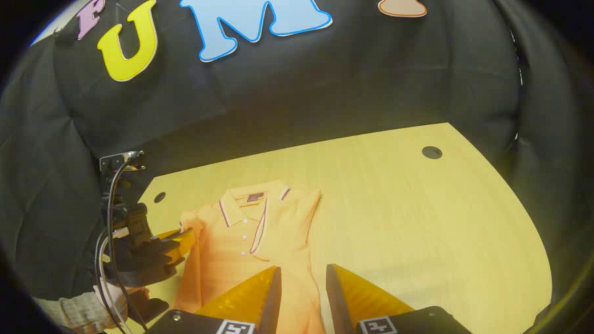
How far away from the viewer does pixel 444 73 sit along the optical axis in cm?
46.1

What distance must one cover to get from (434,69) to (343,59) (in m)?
0.284

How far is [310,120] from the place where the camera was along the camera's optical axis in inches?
23.64

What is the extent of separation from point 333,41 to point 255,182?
47.3cm

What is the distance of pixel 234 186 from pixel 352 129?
0.393m

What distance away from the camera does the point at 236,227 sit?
0.420 m

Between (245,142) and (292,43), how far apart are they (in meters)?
0.366

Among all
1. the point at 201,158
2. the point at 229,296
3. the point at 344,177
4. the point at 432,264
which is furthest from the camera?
the point at 201,158

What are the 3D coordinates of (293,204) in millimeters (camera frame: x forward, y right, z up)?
(429, -8, -89)

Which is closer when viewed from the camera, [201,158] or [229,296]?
[229,296]

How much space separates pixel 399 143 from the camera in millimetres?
541

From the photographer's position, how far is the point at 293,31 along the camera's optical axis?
43.4 cm

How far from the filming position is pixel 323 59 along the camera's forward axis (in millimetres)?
481

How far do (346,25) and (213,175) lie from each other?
2.072ft

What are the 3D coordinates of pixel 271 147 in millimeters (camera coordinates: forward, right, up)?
(662, -81, 70)

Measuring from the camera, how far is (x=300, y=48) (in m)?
0.465

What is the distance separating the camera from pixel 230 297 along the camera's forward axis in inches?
3.70

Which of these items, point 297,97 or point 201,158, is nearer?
point 297,97

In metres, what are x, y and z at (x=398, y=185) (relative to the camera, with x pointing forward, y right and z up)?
(0.413, 0.219, -0.043)

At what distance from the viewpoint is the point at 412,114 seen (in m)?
0.567

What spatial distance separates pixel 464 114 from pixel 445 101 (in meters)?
0.111

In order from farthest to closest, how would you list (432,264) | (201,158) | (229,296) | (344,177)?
1. (201,158)
2. (344,177)
3. (432,264)
4. (229,296)

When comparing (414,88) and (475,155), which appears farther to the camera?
(414,88)
